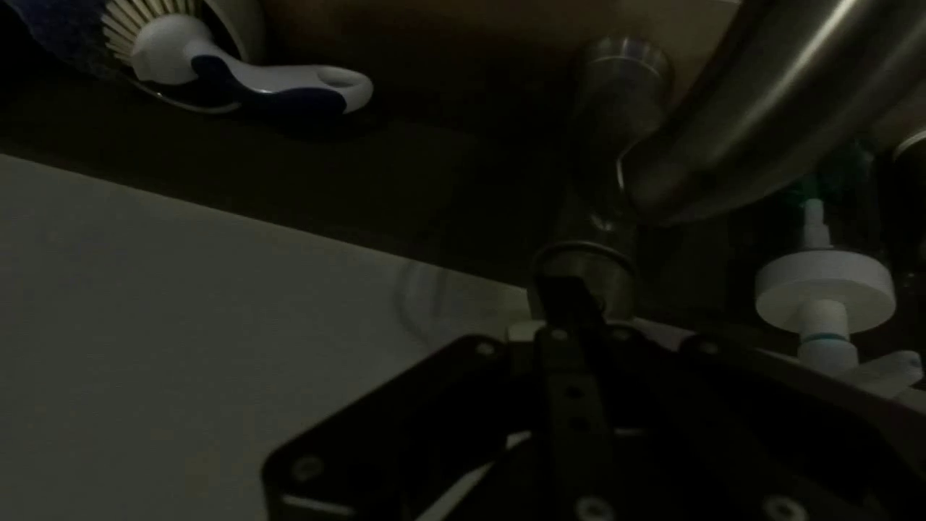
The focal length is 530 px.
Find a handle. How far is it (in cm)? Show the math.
Pixel: (323, 89)
Edges: (189, 62), (368, 101)
Apparent size = √((368 - 189)² + (101 - 62)²) = 183 px
Actual size ≈ 11.0 cm
Depth = focal length × actual size / apparent size = 530 × 11.0 / 183 = 31.9 cm
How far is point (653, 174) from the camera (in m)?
0.146
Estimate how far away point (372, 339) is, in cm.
34.2
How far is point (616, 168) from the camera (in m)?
0.167
